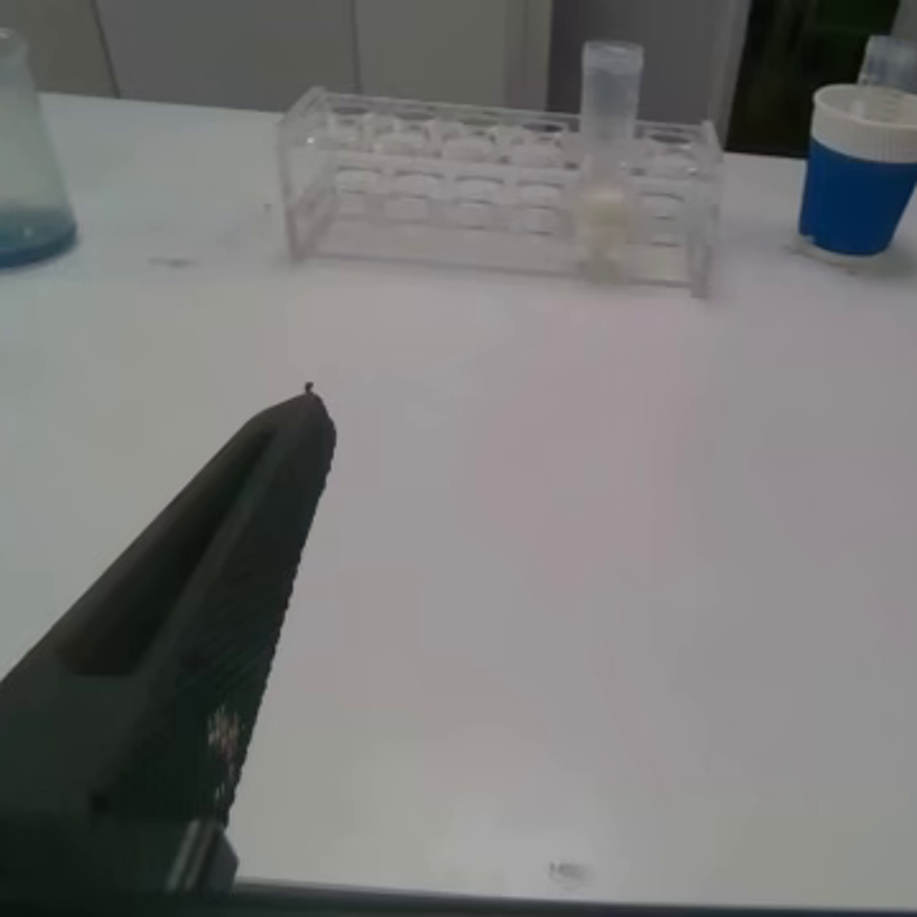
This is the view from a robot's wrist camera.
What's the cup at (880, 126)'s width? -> 6.1 cm
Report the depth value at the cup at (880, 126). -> 45.4 cm
